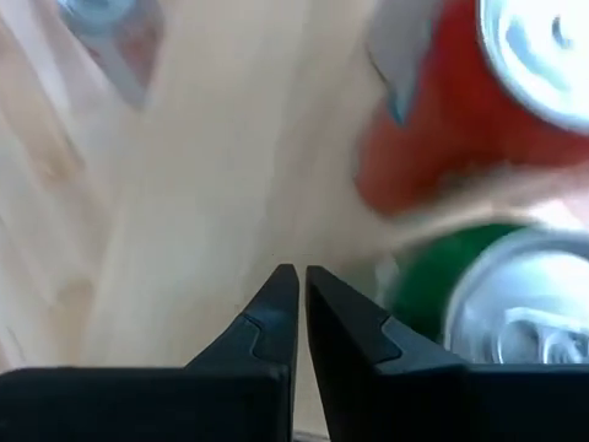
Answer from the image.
how far behind the green can at [519, 301], depth-wise, is the surface at [518, 163]? Reply in plain English.
=> The surface at [518, 163] is farther by 24 mm.
distance camera the surface at [325, 291]
Reply in plain English.
=> It's roughly 88 mm from the lens.
What's the as-the-crow-flies distance from the surface at [340, 225] to the green can at [519, 301]? Reply in plain English.
=> About 129 mm.
Find which of the surface at [471, 307] and the surface at [560, 368] lies farther from the camera. Reply in plain English.
=> That would be the surface at [471, 307].
How far is it from the surface at [295, 258] over to the surface at [518, 163]? Reply in plain English.
=> They're about 120 mm apart.
